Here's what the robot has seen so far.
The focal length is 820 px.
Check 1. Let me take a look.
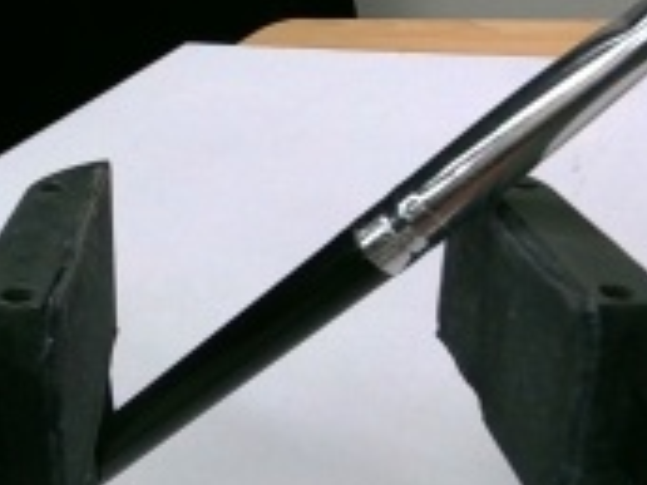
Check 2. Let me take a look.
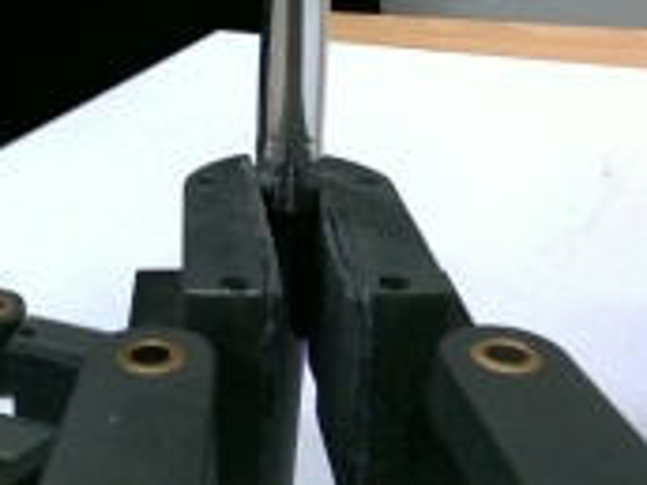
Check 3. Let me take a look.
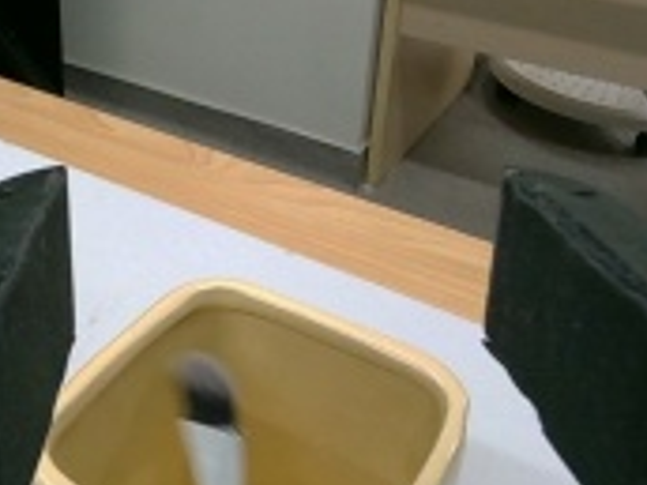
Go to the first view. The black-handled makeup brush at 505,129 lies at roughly 7.9 centimeters from the camera.
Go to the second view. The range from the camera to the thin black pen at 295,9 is 9.2 centimeters.
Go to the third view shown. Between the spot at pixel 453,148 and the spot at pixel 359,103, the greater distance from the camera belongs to the spot at pixel 453,148.
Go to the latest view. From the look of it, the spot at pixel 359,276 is 42.5 centimeters from the camera.
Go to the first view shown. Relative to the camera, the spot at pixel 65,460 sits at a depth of 7.8 centimeters.
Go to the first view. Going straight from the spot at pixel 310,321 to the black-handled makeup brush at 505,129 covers 3.0 centimeters.
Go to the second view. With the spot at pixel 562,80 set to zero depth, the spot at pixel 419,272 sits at -34.9 centimeters.
